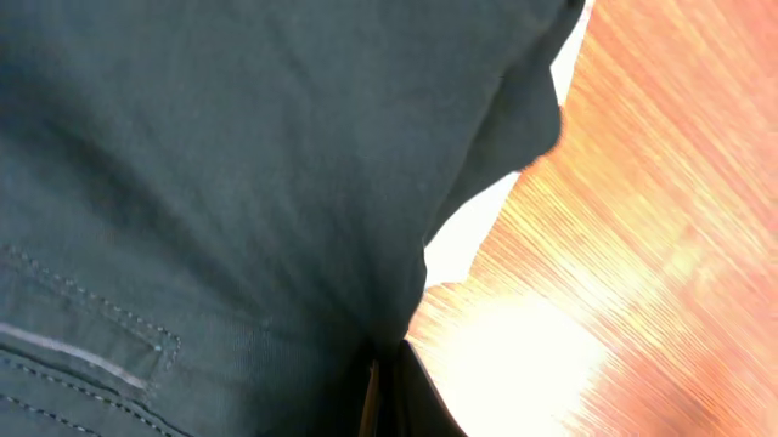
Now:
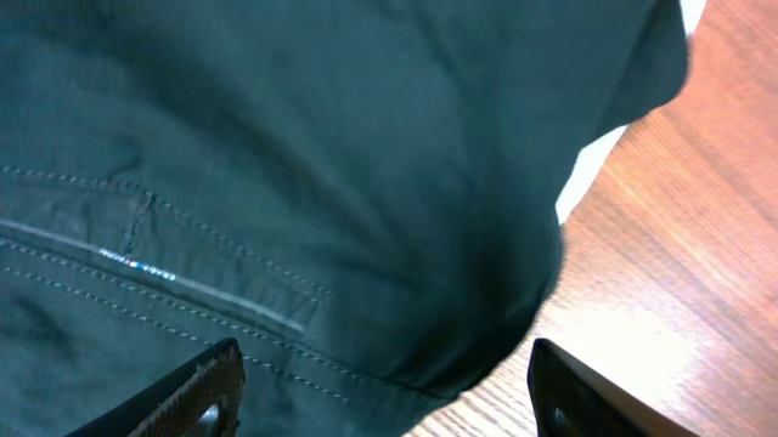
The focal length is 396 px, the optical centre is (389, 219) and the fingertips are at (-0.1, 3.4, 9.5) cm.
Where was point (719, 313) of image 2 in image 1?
[598, 323]
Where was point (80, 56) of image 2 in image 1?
out of view
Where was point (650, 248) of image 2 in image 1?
[543, 271]
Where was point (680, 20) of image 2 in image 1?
[551, 90]
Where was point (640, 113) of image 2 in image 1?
[528, 160]
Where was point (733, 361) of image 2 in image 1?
[611, 363]
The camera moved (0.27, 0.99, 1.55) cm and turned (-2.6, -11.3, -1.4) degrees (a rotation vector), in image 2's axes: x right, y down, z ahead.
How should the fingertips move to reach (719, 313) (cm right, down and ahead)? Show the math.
In image 1: (598, 323)
Lens distortion: small, but there's too little parallax to triangulate reliably
Depth by eye ≈ 23.4 cm
Right of the camera ≈ 19.7 cm
Down from the camera ≈ 5.7 cm
Offset = (right, down, depth) − fingertips = (19.7, 5.7, 23.4) − (-0.1, 3.4, 9.5) = (19.8, 2.3, 13.9) cm
Is that point where the fingertips would close? no
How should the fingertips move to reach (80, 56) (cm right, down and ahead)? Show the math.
In image 1: out of view, so can't triangulate
Depth by eye ≈ 18.1 cm
Right of the camera ≈ -14.3 cm
Down from the camera ≈ -7.6 cm
Offset = (right, down, depth) − fingertips = (-14.3, -7.6, 18.1) − (-0.1, 3.4, 9.5) = (-14.2, -11.0, 8.6) cm
Is that point where the fingertips would close? no
